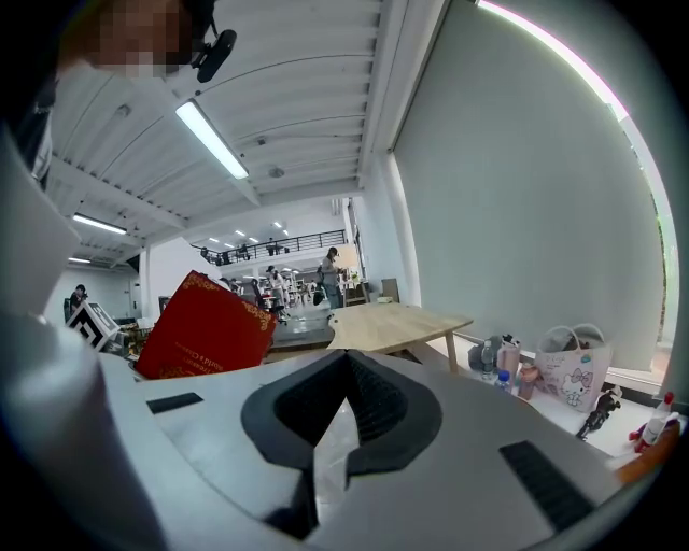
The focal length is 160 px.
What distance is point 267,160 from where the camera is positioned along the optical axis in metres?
1.929

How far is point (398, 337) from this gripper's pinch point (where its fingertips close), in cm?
77.4

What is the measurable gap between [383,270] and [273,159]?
7.581ft

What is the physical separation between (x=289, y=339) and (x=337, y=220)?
2926 mm

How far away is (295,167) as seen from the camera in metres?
2.212

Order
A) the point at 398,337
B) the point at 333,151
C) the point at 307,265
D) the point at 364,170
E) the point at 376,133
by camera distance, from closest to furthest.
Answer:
the point at 398,337
the point at 376,133
the point at 333,151
the point at 364,170
the point at 307,265

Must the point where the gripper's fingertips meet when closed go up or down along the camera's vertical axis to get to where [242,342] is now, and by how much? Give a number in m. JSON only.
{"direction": "down", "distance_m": 0.061}

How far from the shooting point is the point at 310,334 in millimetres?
2775

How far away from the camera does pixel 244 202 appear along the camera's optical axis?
273.2cm

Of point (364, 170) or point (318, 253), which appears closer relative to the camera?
point (364, 170)

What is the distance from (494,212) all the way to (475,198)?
0.168 m

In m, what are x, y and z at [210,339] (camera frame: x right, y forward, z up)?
(-0.207, 0.195, -0.105)

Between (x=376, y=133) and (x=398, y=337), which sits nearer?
(x=398, y=337)

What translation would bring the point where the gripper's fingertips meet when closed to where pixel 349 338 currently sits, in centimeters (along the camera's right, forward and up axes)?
(2.4, 77.4, -33.2)

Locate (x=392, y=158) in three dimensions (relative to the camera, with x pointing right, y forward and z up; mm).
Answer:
(574, 1762, 1394)

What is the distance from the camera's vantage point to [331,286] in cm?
309.4

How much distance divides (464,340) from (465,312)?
26.3 cm

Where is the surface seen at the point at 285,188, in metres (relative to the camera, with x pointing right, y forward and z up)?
(-1.123, 2.747, 1.519)

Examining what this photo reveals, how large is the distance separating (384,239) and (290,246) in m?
2.593

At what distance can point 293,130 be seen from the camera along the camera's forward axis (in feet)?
5.052

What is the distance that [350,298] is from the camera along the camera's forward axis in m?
3.158

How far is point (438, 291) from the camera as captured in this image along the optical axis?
1380 millimetres

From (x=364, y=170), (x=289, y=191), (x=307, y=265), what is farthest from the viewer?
(x=307, y=265)

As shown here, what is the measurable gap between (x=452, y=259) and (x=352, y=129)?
1962 millimetres

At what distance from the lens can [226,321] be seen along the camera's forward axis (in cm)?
21.6

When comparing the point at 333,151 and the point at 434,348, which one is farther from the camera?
the point at 333,151

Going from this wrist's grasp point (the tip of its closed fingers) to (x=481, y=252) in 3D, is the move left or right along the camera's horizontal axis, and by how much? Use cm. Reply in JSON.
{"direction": "right", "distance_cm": 85.9}
